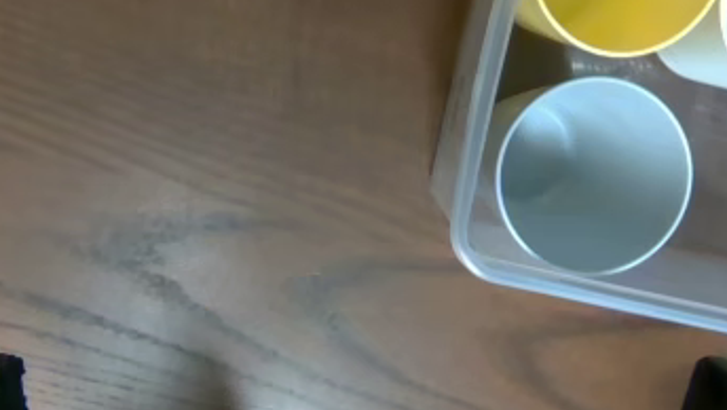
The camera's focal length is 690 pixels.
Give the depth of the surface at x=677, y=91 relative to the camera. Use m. roughly 0.347 m
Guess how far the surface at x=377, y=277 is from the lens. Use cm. roughly 35.1 cm
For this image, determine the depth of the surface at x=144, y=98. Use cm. roughly 32.1 cm
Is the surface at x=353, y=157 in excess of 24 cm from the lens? yes
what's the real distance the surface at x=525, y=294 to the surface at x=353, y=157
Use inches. roughly 4.5 in
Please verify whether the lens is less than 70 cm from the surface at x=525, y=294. yes
